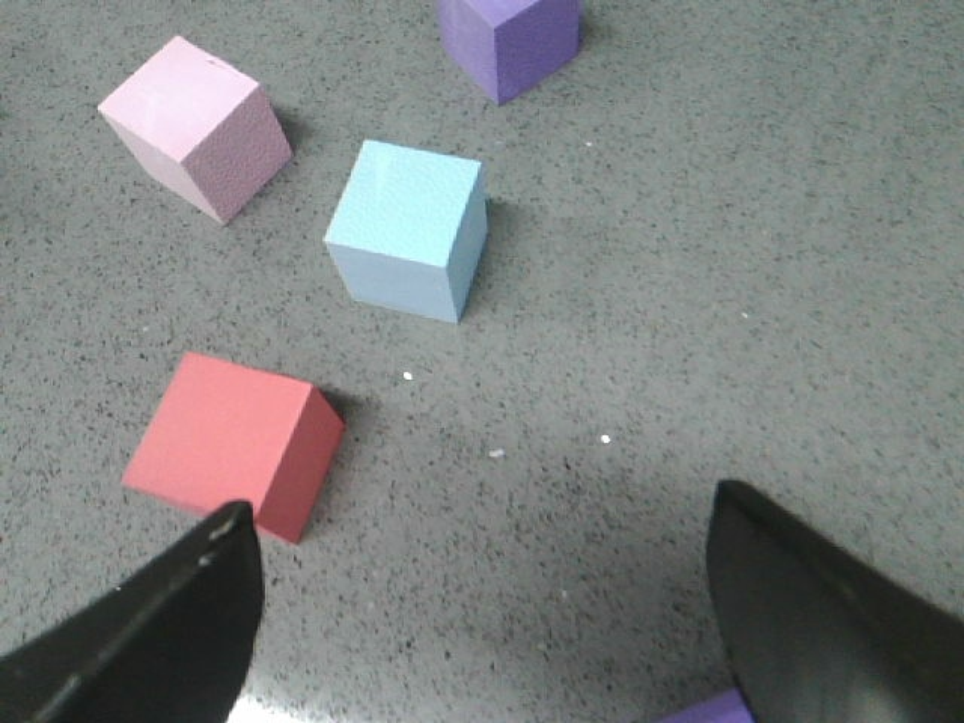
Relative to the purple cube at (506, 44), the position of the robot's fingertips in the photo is lower.
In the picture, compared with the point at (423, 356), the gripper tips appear lower.
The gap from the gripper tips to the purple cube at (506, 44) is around 14 inches.
